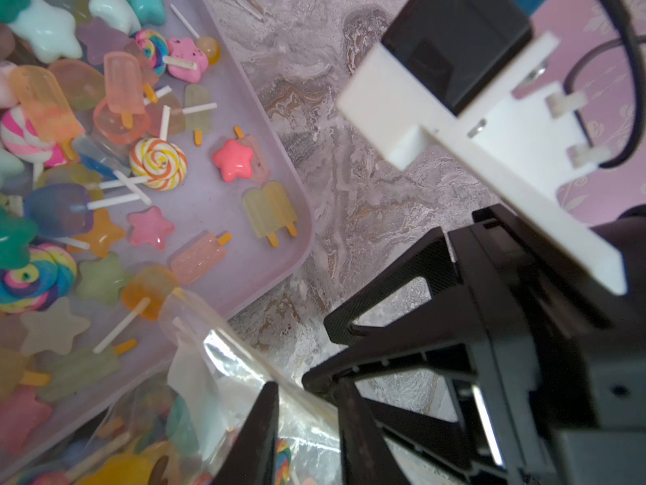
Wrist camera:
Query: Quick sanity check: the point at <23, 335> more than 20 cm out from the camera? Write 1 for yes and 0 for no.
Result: 0
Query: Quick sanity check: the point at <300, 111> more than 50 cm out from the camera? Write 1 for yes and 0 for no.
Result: 0
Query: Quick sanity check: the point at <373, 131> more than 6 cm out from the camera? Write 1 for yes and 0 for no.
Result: 1
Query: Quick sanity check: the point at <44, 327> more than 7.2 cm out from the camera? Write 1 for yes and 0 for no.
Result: 1
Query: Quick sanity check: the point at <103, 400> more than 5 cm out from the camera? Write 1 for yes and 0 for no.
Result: 1
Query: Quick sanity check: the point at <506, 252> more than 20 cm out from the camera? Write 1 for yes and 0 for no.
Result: 0
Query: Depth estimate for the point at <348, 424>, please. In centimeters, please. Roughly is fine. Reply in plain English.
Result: Approximately 7 cm.
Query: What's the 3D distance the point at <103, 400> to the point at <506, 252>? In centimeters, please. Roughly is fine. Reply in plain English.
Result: Approximately 17 cm.
